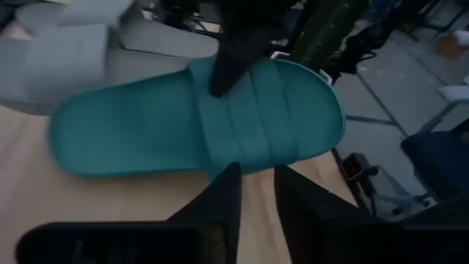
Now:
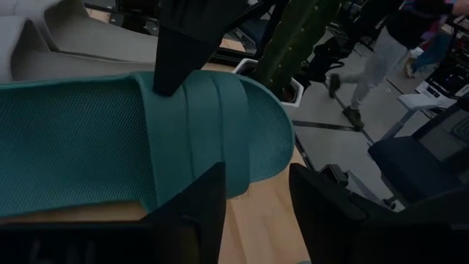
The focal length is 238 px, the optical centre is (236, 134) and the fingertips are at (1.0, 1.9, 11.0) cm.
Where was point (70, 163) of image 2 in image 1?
[149, 137]
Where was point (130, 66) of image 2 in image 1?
[183, 60]
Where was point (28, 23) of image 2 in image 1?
[110, 30]
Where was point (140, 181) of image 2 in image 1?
[199, 156]
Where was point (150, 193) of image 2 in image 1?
[207, 165]
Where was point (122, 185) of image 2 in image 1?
[186, 157]
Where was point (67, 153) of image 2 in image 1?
[148, 129]
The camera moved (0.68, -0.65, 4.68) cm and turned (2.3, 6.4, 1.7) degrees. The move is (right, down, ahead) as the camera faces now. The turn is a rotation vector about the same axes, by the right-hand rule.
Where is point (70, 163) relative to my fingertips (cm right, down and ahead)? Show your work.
In image 1: (149, 137)
Lens distortion: small
Corrected for the turn = (149, 137) rotated by (-2.3, -6.4, -1.7) degrees = (118, 150)
Shift in x = 118 - 70 = 48 px
Pixels from centre = 118 - 236 = -118 px
Depth = (focal length × move right - pixels from centre × move ahead) / shift = (238 × 0.68 - (-118) × 4.68) / 48 = (161.84 - (-552.24)) / 48 = 714.08 / 48 = 14.9 cm
Right of the camera = (x - centre x) × depth / focal length = (70 - 236) × 14.9 / 238 = -10.4 cm
Down from the camera = (y - centre y) × depth / focal length = (163 - 134) × 14.9 / 238 = 1.8 cm
Offset = (right, down, depth) - fingertips = (-10.4, 1.8, 14.9) - (1.0, 1.9, 11.0) = (-11.4, -0.1, 3.9) cm
Between the fingers? no
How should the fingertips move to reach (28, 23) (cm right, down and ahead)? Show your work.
In image 1: (110, 30)
Lens distortion: small
Corrected for the turn = (110, 30) rotated by (-2.3, -6.4, -1.7) degrees = (73, 39)
Shift in x = 73 - 28 = 45 px
Pixels from centre = 73 - 236 = -163 px
Depth = (focal length × move right - pixels from centre × move ahead) / shift = (238 × 0.68 - (-163) × 4.68) / 45 = (161.84 - (-762.84)) / 45 = 924.68 / 45 = 20.5 cm
Right of the camera ≈ -18.1 cm
Down from the camera ≈ -9.7 cm
Offset = (right, down, depth) - fingertips = (-18.1, -9.7, 20.5) - (1.0, 1.9, 11.0) = (-19.1, -11.6, 9.5) cm
Between the fingers? no
